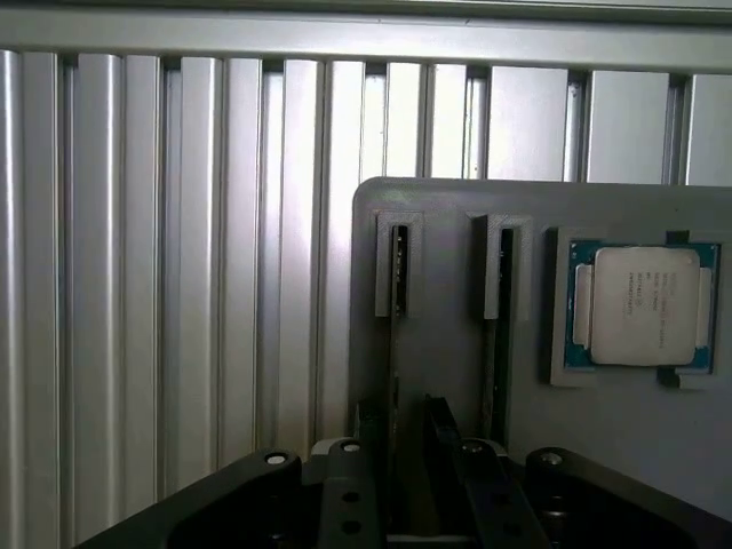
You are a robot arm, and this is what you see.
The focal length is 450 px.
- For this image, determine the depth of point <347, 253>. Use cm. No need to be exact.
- 18cm or so.
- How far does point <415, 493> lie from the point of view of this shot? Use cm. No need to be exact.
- Approximately 17cm.
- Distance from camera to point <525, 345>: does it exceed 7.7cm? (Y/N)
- Y
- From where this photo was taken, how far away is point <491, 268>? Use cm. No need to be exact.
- Estimated at 15cm.
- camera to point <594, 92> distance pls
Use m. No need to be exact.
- Around 0.18m.
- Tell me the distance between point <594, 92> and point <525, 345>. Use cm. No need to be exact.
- Straight line: 10cm.
